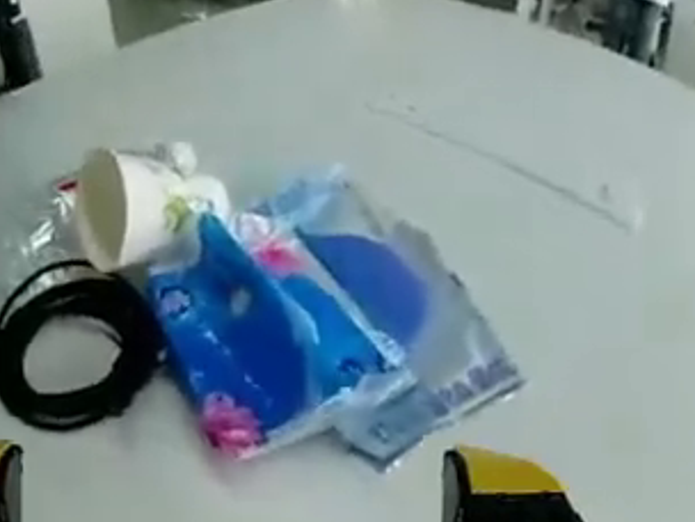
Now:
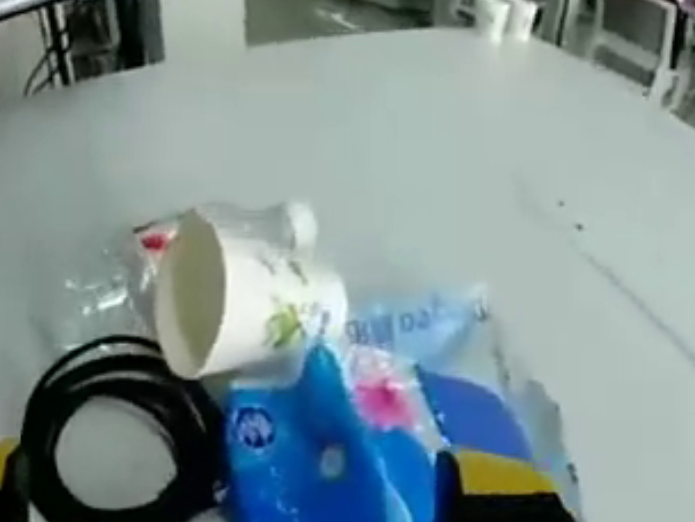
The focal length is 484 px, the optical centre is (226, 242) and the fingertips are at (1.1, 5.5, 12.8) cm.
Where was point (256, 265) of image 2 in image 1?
[145, 170]
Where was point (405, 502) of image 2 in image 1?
[306, 311]
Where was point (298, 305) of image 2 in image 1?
[185, 197]
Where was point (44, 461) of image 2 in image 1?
[13, 377]
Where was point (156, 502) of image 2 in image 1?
[109, 377]
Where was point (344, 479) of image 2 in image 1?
[252, 309]
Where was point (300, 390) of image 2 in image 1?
[203, 259]
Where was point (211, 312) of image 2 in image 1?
[118, 210]
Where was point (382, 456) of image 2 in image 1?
[279, 284]
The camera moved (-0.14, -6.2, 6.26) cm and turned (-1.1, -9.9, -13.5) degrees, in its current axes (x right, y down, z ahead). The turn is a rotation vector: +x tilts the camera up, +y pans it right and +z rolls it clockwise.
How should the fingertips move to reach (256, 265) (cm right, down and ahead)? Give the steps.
Same point in image 1: (145, 170)
Lens distortion: small
Corrected for the turn = (145, 170) rotated by (1.1, 9.9, 13.5) degrees = (248, 154)
Parallax in y = 154 - 265 = -111 px
Pixels from centre = 154 - 242 = -88 px
Depth = (focal length * move down - pixels from centre * move ahead) / parallax = (484 * (-6.2) - (-88) * 6.26) / (-111) = (-3000.8 - (-550.88)) / (-111) = -2449.92 / (-111) = 22.1 cm
Right of the camera = (x - centre x) * depth / focal length = (256 - 226) * 22.1 / 484 = 1.4 cm
Down from the camera = (y - centre y) * depth / focal length = (265 - 242) * 22.1 / 484 = 1.1 cm
From the fingertips = (right, down, depth) - fingertips = (1.4, 1.1, 22.1) - (1.1, 5.5, 12.8) = (0.3, -4.4, 9.3) cm
If I closed now, would that point be between the fingertips? no
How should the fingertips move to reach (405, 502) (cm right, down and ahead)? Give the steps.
Same point in image 1: (306, 311)
Lens distortion: too large to triangulate
Depth by eye ~ 16.0 cm
Right of the camera ~ 7.0 cm
Down from the camera ~ 10.2 cm
From the fingertips = (right, down, depth) - fingertips = (7.0, 10.2, 16.0) - (1.1, 5.5, 12.8) = (5.9, 4.7, 3.2) cm
If I closed now, would that point be between the fingertips? no
